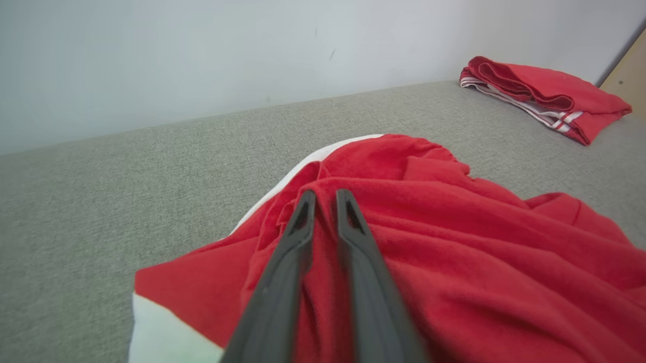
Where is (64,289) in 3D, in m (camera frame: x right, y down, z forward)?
(-0.121, 0.050, 0.107)

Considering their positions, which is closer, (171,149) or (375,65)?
(171,149)

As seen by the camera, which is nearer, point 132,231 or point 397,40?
point 132,231

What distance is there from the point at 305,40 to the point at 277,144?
27.1 centimetres

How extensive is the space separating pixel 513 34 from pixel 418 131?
0.553m

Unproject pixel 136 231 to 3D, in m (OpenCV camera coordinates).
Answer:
(-0.103, 0.028, 0.133)

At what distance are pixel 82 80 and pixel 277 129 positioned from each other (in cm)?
28.6

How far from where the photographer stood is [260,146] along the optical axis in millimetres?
202

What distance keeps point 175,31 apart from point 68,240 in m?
0.301

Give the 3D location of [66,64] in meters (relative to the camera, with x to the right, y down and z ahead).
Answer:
(-0.311, -0.142, 0.285)

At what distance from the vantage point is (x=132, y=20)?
0.290m

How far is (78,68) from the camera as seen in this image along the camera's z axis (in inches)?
11.50

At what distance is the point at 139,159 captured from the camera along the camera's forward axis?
178 mm

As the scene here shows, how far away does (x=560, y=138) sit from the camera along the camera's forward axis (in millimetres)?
268

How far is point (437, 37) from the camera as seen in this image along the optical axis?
498 mm

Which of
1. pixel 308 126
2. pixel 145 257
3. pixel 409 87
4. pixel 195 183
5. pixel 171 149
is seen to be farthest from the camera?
pixel 409 87

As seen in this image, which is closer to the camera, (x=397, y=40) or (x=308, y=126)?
(x=308, y=126)

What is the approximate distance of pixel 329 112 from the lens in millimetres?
264

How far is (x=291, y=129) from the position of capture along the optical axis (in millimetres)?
227

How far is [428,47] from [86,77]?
56.9cm

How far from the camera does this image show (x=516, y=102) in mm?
314

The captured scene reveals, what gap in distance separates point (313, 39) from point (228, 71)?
14.4 centimetres

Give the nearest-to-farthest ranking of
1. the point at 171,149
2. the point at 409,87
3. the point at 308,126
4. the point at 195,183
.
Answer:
the point at 195,183, the point at 171,149, the point at 308,126, the point at 409,87
